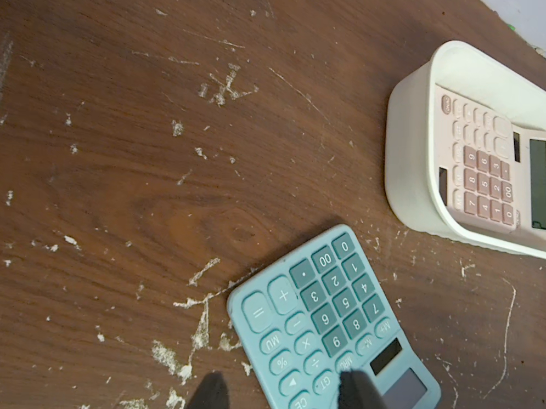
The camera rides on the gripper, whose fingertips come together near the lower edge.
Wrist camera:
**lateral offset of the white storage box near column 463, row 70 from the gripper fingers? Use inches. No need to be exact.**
7 in to the right

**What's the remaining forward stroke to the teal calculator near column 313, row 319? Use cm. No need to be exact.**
13 cm

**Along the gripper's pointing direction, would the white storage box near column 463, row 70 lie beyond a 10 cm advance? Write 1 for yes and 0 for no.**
1

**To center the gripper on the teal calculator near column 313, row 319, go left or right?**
Right

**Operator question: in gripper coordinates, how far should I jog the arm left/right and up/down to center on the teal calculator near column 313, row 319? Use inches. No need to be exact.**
1 in to the right, 4 in down

